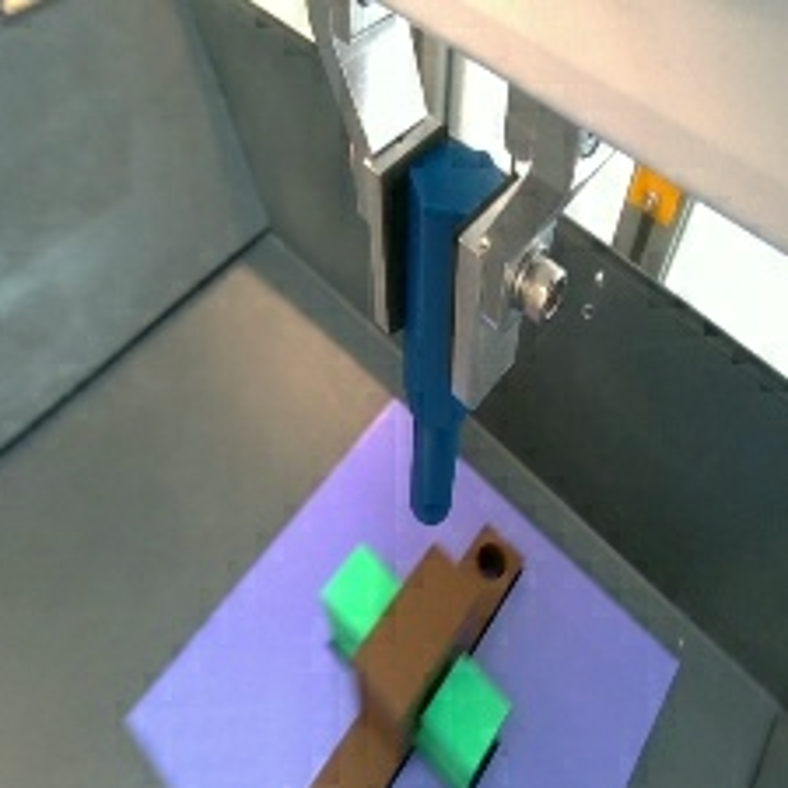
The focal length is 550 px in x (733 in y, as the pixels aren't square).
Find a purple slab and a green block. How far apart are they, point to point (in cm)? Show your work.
Purple slab: pixel (246, 716), depth ~ 30.9 cm
Green block: pixel (460, 730), depth ~ 25.7 cm
Gap in the image plane ~ 11.8 cm
Depth gap = 30.9 - 25.7 = 5.2 cm
Total distance = sqrt(gap in the image plane**2 + depth gap**2) = sqrt(11.8**2 + 5.2**2) = 12.9 cm
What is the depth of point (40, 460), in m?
0.437
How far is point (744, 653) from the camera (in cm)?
37.5
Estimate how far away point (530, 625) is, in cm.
33.5
